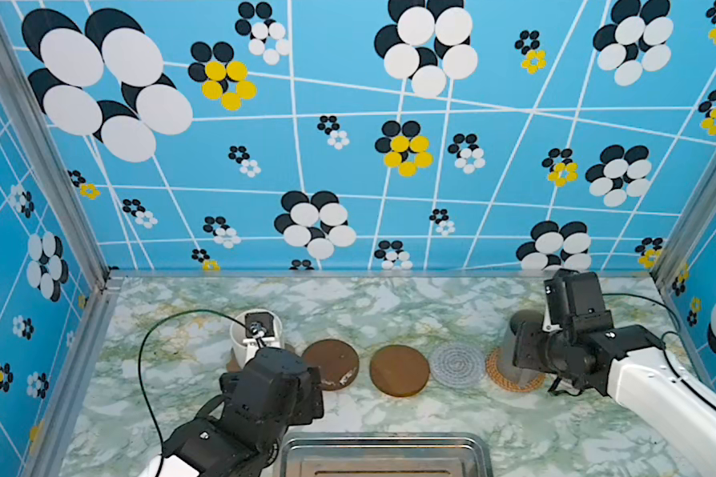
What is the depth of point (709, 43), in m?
0.897
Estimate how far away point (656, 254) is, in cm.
123.2
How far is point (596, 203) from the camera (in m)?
1.144
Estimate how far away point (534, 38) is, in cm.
90.4
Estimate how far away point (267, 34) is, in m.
0.897
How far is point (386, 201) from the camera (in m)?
1.144
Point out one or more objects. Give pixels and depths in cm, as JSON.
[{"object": "white speckled mug", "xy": [250, 331], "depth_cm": 67.3}, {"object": "grey silicone round coaster", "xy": [456, 365], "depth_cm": 107.5}]
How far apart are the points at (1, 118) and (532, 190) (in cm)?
92.1
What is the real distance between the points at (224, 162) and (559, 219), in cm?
65.6
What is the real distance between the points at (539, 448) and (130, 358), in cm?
74.5
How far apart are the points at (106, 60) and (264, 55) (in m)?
0.249
